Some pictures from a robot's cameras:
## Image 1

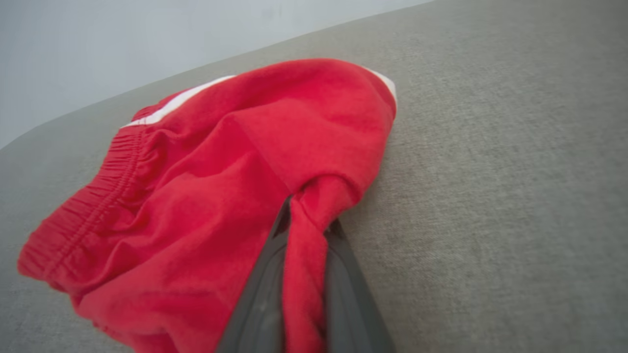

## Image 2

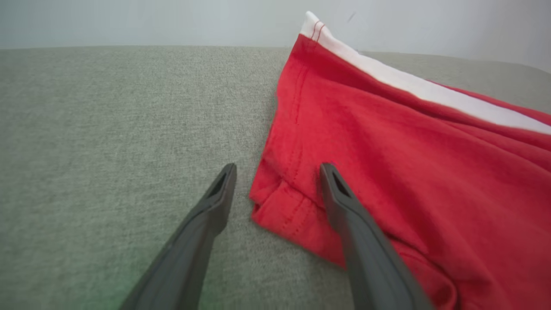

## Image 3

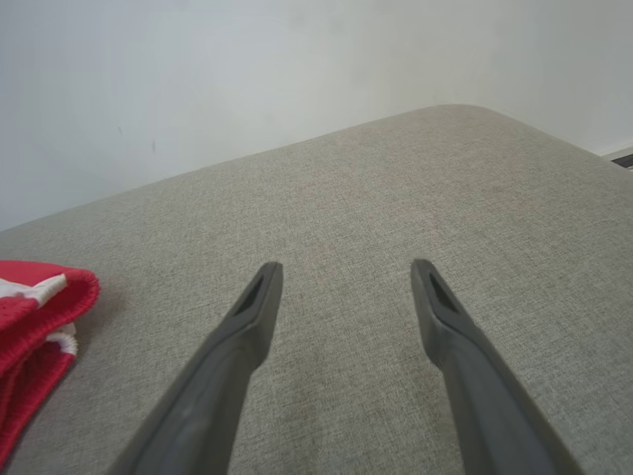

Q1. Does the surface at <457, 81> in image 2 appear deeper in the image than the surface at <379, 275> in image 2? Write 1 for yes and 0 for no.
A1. 1

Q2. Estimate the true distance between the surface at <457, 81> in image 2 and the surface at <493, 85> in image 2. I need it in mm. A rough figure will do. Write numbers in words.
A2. seventy millimetres

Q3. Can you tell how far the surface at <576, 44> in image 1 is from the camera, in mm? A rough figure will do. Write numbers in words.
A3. one hundred fifty-two millimetres

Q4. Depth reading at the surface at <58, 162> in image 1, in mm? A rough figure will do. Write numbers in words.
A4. two hundred thirteen millimetres

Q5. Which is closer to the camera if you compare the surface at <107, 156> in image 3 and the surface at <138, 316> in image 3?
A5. the surface at <138, 316> in image 3

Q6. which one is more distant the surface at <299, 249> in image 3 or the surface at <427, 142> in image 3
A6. the surface at <427, 142> in image 3

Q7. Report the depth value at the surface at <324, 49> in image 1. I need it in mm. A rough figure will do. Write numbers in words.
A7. two hundred thirty-four millimetres

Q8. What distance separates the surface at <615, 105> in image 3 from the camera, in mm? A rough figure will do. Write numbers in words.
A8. five hundred ninety millimetres

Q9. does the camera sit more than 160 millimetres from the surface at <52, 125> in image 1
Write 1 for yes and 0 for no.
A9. 1

